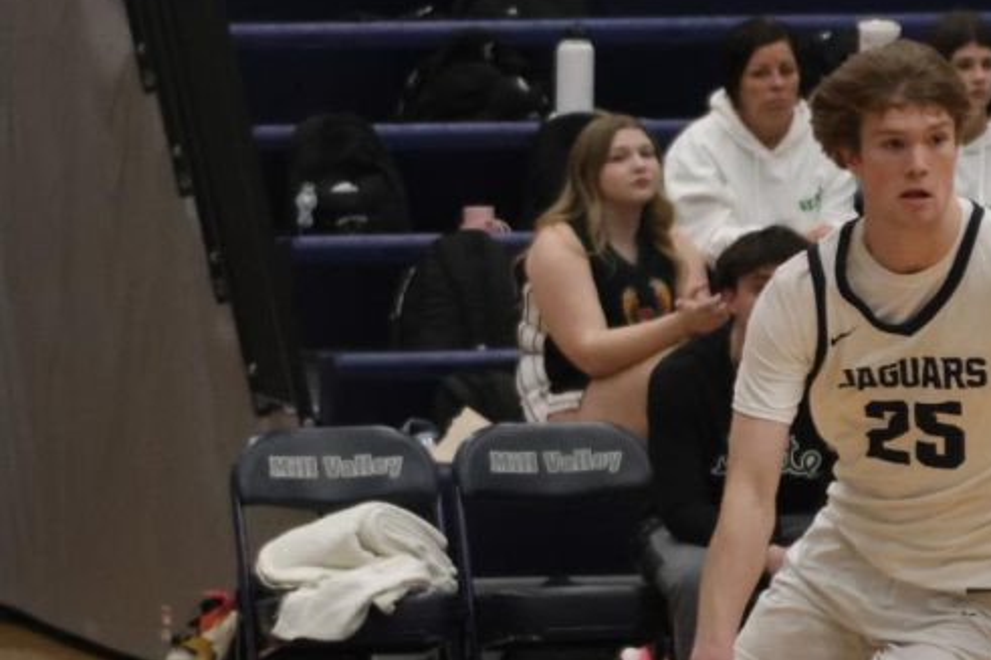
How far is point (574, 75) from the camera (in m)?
22.094
